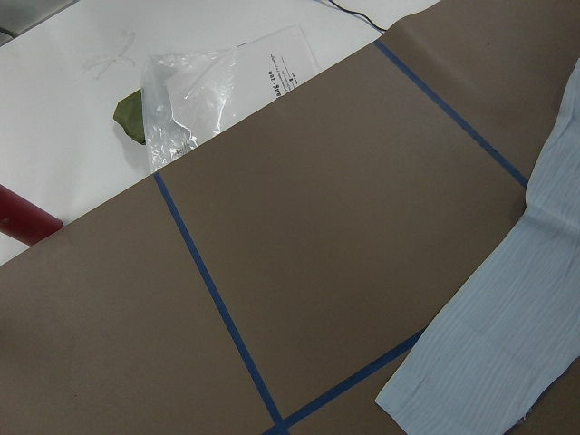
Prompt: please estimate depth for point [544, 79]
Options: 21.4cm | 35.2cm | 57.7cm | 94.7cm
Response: 57.7cm

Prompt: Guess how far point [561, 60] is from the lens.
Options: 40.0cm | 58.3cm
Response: 58.3cm

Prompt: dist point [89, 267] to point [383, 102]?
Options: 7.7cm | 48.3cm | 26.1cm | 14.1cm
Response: 48.3cm

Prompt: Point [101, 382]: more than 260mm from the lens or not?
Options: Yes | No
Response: Yes

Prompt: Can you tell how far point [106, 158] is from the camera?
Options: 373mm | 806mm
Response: 806mm

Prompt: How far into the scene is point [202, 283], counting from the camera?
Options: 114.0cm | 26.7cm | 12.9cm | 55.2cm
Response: 55.2cm

